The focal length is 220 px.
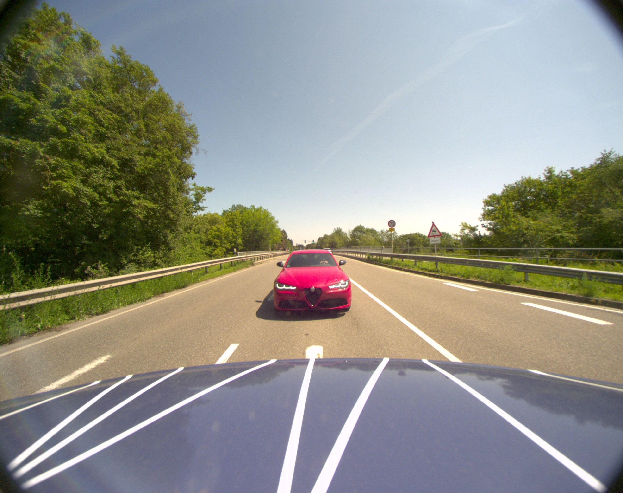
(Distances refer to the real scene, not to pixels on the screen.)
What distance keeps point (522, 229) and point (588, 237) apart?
385cm

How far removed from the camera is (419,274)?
11.4 meters

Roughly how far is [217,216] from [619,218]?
60682 millimetres

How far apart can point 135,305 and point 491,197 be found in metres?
35.6

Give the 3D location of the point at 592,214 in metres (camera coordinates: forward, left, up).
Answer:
(16.91, -21.59, 2.62)

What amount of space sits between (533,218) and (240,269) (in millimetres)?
28553

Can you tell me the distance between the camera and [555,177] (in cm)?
2405

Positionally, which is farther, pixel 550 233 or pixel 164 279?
pixel 550 233

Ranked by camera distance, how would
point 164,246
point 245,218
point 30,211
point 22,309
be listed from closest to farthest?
point 22,309 → point 30,211 → point 164,246 → point 245,218

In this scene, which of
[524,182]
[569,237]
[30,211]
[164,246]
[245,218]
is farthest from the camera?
[245,218]

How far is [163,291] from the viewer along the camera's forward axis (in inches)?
303

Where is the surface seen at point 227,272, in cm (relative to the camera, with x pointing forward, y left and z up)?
(1390, 539, -151)

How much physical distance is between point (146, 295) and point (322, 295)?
6167 mm

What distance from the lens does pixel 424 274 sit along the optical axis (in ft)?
36.4

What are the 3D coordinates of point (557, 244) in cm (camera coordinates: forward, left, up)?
(1697, -1894, 32)

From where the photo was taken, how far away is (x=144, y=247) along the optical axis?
37.6 feet

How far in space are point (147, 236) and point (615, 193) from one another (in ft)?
98.4

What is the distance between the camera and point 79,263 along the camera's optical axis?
10153 millimetres

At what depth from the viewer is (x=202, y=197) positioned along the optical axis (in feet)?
74.4

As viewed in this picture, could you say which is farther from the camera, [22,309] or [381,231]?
[381,231]

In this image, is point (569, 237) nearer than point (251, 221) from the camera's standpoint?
Yes

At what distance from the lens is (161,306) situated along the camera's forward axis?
664 centimetres

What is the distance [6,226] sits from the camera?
21.8ft
